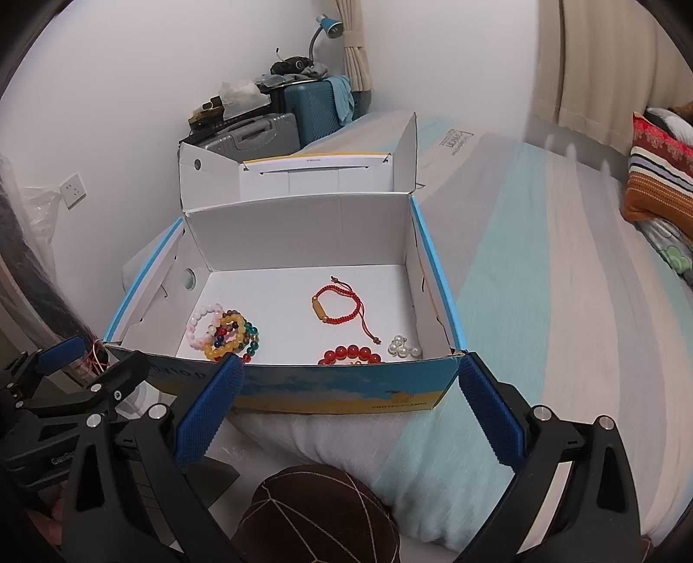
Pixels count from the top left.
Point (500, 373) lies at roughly 10.4 inches from the camera.
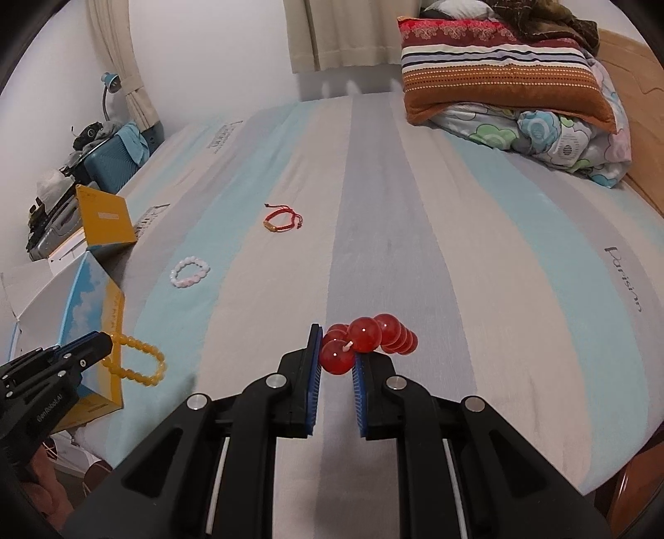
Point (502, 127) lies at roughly 21.1 inches from the camera.
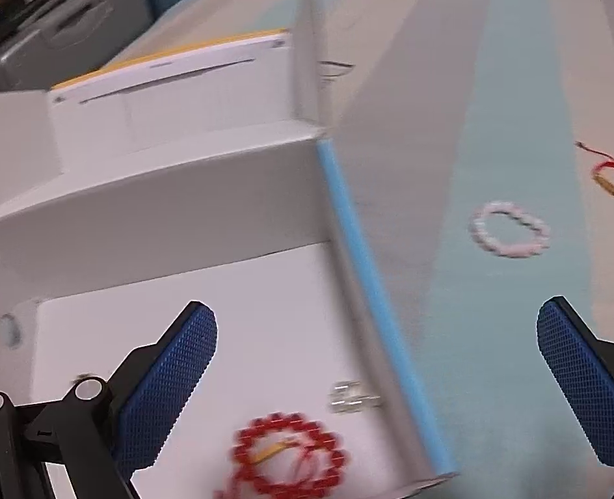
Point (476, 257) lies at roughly 13.0 inches from the camera.
